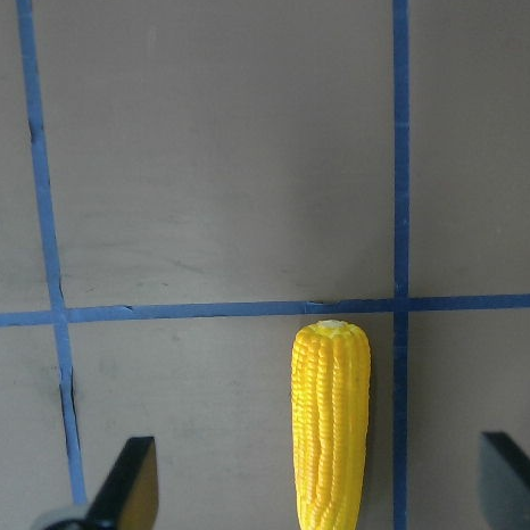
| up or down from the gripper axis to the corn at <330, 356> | down |
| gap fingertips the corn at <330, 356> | 6.6in |
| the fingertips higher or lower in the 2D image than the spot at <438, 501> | higher |
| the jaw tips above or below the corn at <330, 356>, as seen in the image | below |
